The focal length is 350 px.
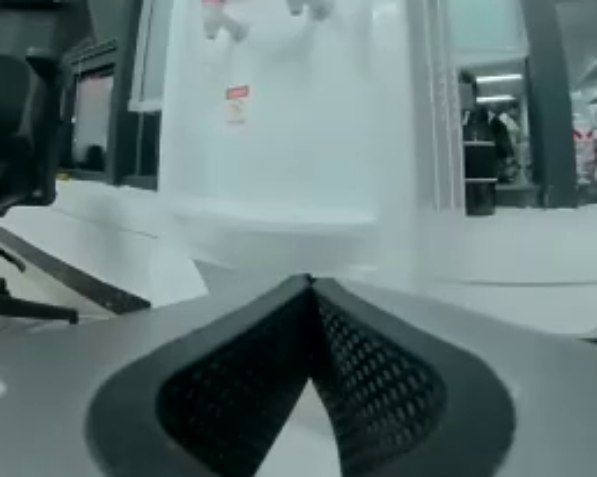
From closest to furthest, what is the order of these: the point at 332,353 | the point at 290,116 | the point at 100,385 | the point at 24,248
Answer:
the point at 100,385 < the point at 332,353 < the point at 290,116 < the point at 24,248

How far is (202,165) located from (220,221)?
0.12 m

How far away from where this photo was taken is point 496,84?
0.79 metres

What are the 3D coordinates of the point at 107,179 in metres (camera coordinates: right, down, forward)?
(-0.883, -0.227, 1.517)

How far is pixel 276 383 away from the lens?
3.95 inches

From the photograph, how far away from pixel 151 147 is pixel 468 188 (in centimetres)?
139.2

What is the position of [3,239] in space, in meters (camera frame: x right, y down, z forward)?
(-1.625, 0.125, 1.702)

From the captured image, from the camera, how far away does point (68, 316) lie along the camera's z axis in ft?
2.95

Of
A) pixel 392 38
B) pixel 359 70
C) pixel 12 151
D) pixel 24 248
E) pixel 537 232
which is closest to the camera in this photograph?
pixel 392 38

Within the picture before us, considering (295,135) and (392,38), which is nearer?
(392,38)

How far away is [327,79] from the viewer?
0.954 ft

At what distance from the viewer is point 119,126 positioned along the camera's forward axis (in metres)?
1.45

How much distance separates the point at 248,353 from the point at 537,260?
2.203 ft

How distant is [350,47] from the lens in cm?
27.2

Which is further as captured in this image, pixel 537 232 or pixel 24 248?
pixel 24 248

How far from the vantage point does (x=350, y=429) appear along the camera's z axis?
97 millimetres

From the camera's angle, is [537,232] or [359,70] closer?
[359,70]

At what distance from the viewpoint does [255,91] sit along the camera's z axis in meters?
0.34

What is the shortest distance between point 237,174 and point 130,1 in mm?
1594

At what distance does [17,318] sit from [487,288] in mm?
1092

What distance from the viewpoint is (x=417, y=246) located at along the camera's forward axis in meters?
0.25

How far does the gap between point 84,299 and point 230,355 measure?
1.39m

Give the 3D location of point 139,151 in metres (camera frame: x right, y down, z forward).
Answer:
(-0.747, -0.369, 1.539)
